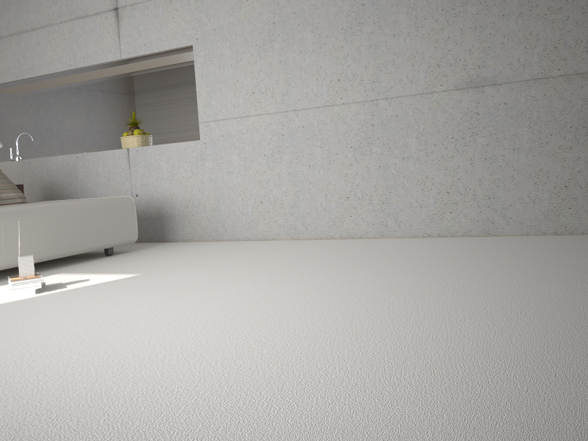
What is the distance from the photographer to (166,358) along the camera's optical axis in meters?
2.26

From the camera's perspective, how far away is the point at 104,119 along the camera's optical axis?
10838mm

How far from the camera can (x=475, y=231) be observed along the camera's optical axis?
4.95 metres

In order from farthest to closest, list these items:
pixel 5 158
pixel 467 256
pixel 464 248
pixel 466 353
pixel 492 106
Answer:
pixel 5 158 > pixel 492 106 > pixel 464 248 > pixel 467 256 > pixel 466 353

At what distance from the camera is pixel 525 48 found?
462cm

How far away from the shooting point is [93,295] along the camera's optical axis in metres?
3.63

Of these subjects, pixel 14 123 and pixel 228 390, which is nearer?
pixel 228 390

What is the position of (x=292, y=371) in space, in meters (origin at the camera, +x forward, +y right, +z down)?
(2.02, -0.01, 0.48)

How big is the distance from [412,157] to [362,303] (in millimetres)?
2478

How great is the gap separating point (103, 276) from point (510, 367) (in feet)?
10.3

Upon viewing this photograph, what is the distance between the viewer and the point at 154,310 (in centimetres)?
308

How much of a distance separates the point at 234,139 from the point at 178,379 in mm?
4073

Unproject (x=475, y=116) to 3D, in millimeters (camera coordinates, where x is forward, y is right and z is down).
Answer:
(4844, 1443, -826)

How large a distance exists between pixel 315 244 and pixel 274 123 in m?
1.22

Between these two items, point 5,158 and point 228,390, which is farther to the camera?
point 5,158

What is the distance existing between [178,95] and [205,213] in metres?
5.60

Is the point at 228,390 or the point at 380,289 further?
the point at 380,289

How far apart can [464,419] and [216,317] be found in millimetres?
1489

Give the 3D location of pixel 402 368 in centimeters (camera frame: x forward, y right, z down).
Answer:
(196, 34, 46)

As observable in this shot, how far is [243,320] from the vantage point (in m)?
2.74

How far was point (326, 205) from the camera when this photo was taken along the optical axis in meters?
5.51

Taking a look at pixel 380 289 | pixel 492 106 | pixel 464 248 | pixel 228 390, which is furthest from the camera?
pixel 492 106

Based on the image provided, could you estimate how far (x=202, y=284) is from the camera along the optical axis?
3727 mm
